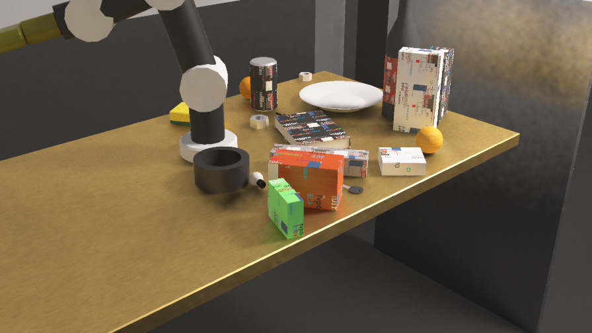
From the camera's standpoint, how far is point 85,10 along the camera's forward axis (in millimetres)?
1214

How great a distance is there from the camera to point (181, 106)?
150.9 cm

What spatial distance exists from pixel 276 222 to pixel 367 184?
0.23 m

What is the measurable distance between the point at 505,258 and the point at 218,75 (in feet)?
3.78

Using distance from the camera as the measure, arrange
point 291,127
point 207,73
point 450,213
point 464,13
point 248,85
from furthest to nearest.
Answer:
point 450,213 → point 464,13 → point 248,85 → point 291,127 → point 207,73

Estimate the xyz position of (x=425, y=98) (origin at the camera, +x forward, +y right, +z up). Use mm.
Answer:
(1393, 284, 150)

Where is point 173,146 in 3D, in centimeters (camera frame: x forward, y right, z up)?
(137.2, -26.5, 4.4)

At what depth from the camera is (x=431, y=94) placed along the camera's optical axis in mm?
1385

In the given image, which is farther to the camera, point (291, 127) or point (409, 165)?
point (291, 127)

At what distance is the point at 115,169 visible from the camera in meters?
1.27

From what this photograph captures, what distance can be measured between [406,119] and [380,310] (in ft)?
2.74

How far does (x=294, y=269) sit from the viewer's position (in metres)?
2.24

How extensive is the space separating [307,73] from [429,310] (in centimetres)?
86.6

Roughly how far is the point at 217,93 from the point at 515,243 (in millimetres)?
1099

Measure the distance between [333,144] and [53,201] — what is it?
566mm

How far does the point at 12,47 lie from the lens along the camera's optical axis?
120.1 centimetres

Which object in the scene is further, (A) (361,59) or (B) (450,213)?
(A) (361,59)

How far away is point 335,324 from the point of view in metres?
1.98

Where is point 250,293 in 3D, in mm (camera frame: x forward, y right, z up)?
(2121, -154, -423)

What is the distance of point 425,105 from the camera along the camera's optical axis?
1.40 meters

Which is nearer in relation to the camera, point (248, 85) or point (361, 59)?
point (248, 85)

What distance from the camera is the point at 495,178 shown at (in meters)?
1.87

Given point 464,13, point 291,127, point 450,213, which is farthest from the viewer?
point 450,213
